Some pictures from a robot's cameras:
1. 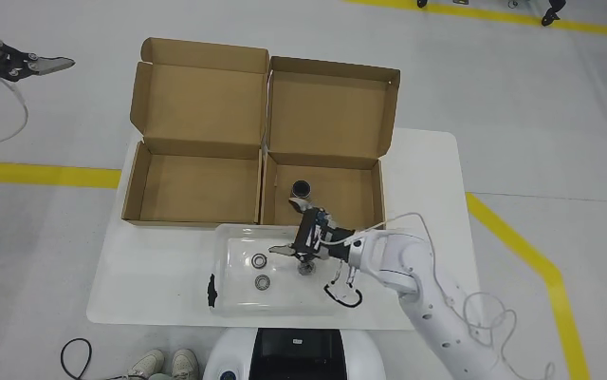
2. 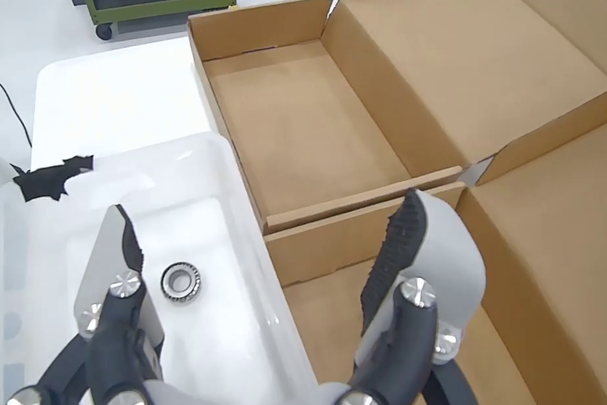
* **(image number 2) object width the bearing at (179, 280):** 3.8 centimeters
